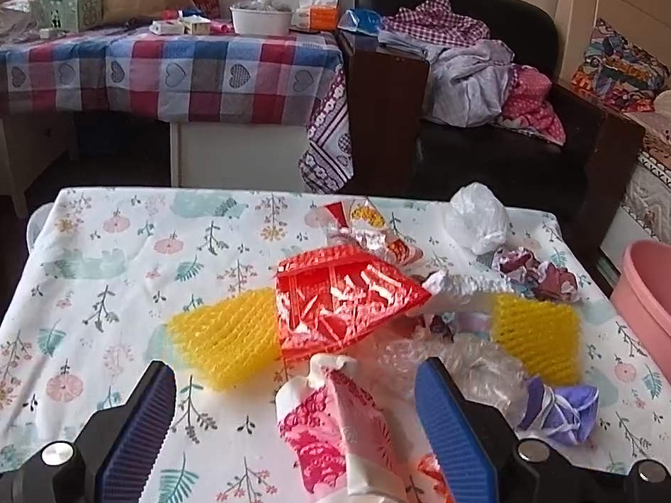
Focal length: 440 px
For a 62 mm opening, is the red plastic bag at pixel 338,294 narrow enough?
Answer: No.
